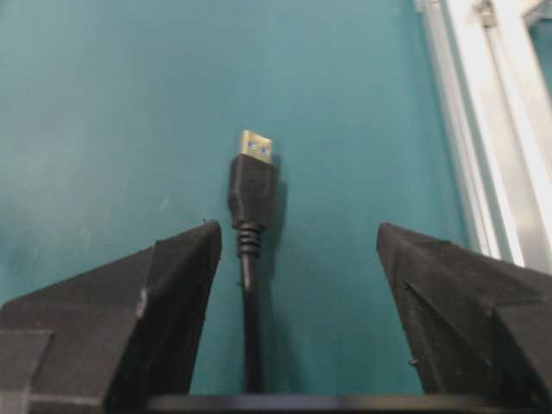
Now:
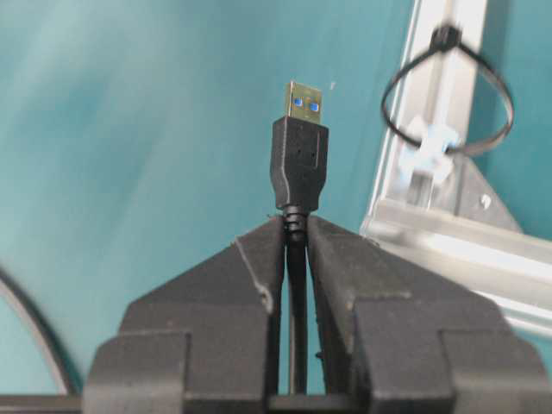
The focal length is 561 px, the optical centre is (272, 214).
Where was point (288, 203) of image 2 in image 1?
moved
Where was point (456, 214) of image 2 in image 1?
out of view
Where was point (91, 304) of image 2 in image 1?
out of view
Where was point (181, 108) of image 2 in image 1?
out of view
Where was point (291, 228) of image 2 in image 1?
moved
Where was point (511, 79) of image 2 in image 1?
out of view
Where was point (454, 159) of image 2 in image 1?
out of view
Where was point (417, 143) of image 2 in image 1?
out of view
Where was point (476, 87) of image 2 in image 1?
out of view
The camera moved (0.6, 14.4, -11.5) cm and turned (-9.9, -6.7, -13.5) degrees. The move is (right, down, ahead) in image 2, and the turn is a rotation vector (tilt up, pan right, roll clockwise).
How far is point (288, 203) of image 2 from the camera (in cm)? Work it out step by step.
Same point in image 1: it moved, so can't triangulate
Depth ≈ 15.7 cm
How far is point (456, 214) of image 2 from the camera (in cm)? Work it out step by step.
Same point in image 1: out of view, so can't triangulate
Depth ≈ 21.9 cm
